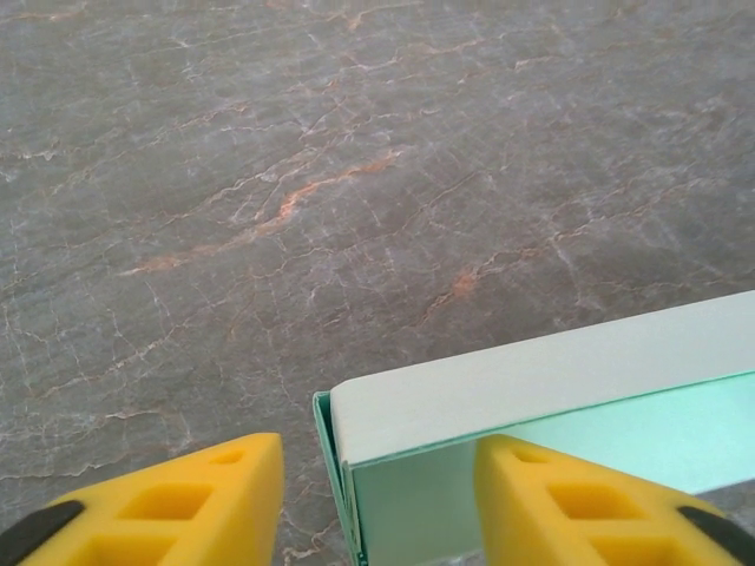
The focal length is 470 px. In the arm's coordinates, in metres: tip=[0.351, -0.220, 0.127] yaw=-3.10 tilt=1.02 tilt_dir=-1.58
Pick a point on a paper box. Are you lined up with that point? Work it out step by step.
Paper box: at (531, 377)
Going straight down, the gripper lands at: (377, 455)
Offset right in the image ≈ 0.034 m
Offset up in the image ≈ 0.015 m
Image right, in the arm's axes = (cos(yaw), sin(yaw)) = (cos(-3.10), sin(-3.10)) = (-0.999, -0.042)
Image up, in the arm's axes = (-sin(yaw), cos(yaw)) = (0.042, -0.999)
Move = offset right × image right + offset up × image up = 0.034 × (-0.999, -0.042) + 0.015 × (0.042, -0.999) = (-0.033, -0.016) m
New position = tip + move = (0.351, -0.220) + (-0.033, -0.016) = (0.318, -0.236) m
Length of the move = √((-0.033)² + (-0.016)²) = 0.037 m
Lined up (within 0.02 m)? 0.037 ≥ 0.02, so no
